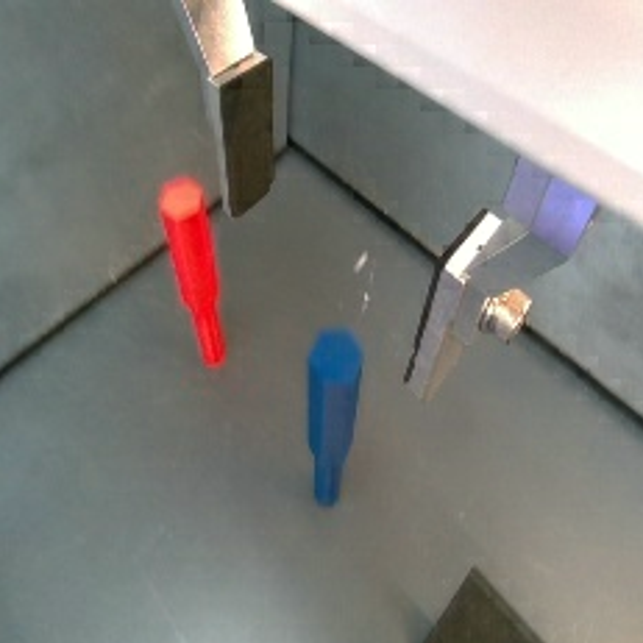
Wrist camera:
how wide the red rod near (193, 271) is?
Around 21 millimeters, I'd say.
